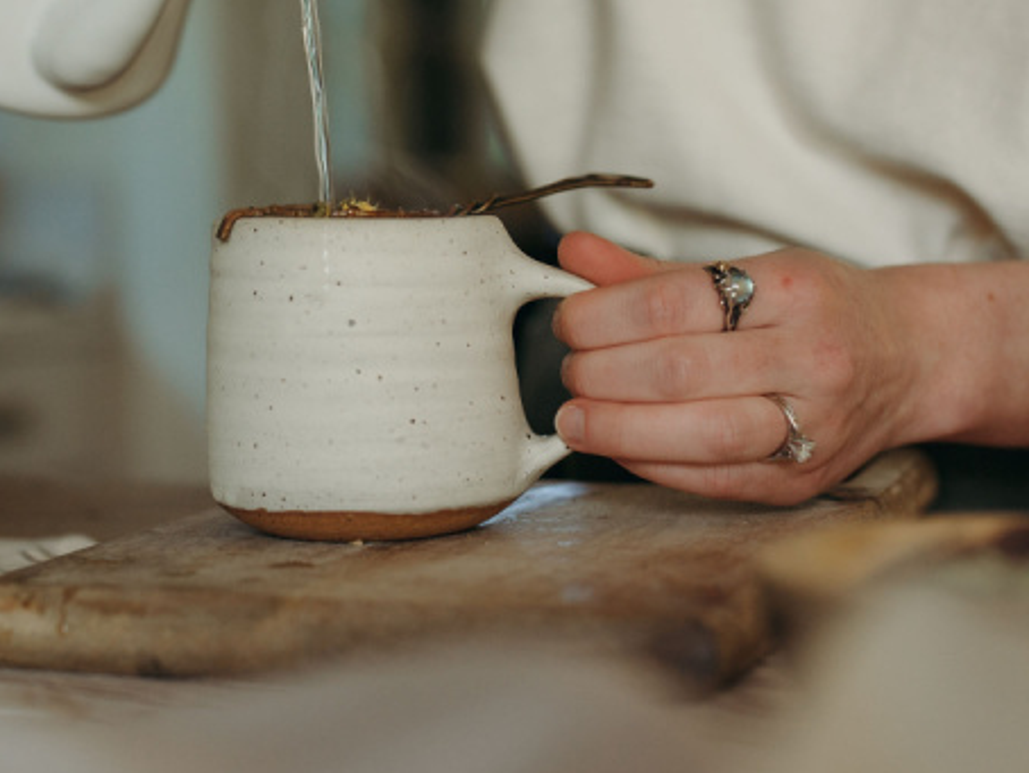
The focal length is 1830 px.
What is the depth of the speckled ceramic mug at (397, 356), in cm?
67.7
